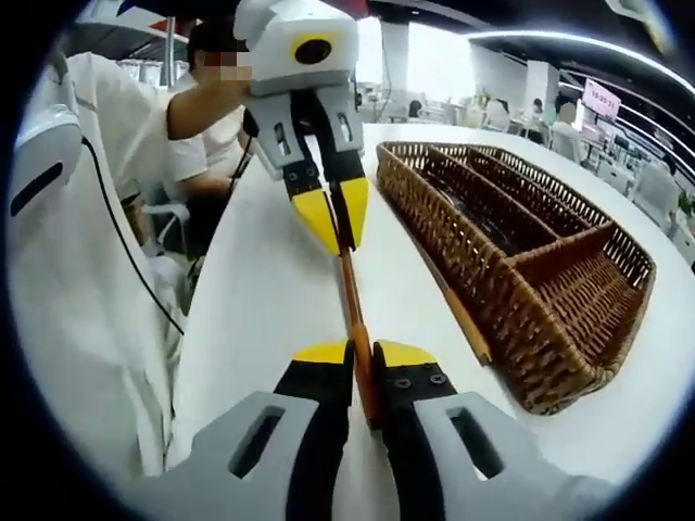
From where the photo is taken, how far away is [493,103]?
7.893ft

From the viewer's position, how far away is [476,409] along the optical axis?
45 millimetres

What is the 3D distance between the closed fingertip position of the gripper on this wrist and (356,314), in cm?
1.8

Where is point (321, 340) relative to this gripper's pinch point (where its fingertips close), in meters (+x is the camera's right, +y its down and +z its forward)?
(-0.033, 0.004, 0.001)

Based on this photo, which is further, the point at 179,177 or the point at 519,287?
the point at 179,177

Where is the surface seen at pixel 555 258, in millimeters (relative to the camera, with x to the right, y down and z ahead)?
(154, 13, 131)

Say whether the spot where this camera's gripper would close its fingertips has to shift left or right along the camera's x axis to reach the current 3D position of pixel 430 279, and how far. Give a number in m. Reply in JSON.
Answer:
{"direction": "right", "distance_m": 0.044}

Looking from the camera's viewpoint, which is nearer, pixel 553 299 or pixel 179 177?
pixel 553 299

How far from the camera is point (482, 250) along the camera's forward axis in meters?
0.13

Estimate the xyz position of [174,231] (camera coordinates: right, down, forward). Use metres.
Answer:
(-0.641, -0.038, 0.612)

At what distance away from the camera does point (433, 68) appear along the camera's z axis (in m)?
3.10

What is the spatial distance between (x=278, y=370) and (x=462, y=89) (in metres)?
4.73

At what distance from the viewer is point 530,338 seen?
0.09 m

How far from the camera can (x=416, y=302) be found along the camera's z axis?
15.2 cm

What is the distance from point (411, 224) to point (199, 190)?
68.8 centimetres

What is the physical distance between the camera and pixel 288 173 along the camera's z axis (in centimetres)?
14.2

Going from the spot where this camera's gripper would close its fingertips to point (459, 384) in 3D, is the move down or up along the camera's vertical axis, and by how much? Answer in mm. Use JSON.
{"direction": "down", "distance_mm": 24}

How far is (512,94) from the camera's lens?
3.21 meters

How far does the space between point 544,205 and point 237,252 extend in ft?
1.14

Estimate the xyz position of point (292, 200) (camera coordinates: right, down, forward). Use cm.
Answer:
(-4.2, -2.7, 14.2)

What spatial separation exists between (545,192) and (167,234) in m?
0.98

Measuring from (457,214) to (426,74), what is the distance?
4364mm

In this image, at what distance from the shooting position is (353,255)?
0.630 feet

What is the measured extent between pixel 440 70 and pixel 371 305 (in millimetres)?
4576

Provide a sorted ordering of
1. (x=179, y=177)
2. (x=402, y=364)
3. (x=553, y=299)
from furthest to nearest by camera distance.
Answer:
(x=179, y=177) > (x=553, y=299) > (x=402, y=364)

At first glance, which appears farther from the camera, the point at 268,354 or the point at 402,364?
the point at 268,354

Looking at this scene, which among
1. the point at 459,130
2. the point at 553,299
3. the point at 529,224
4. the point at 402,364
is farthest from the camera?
the point at 459,130
